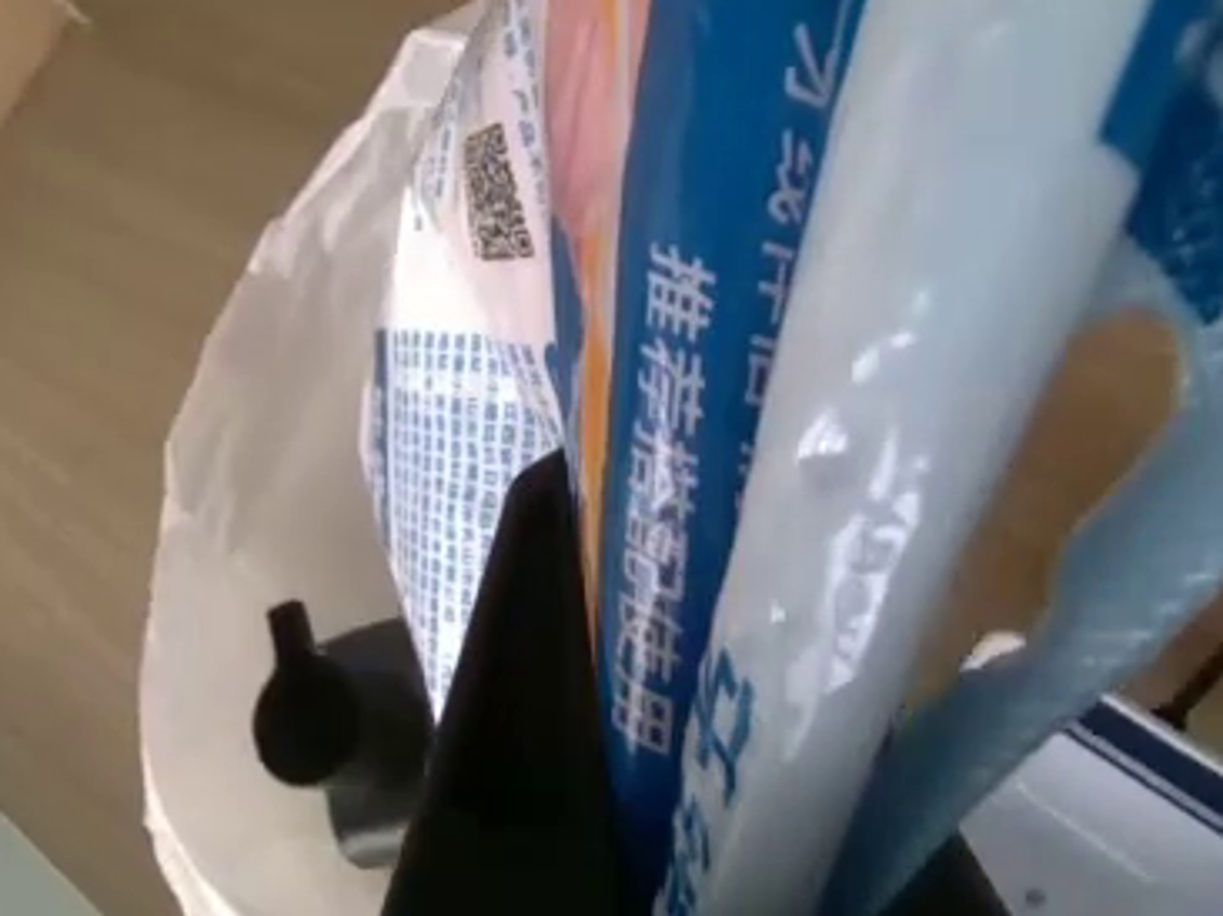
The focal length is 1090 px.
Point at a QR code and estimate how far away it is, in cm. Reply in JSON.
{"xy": [489, 178], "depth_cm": 12.6}
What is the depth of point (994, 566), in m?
0.33
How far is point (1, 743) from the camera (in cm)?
44.9
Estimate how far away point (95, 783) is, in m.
0.43
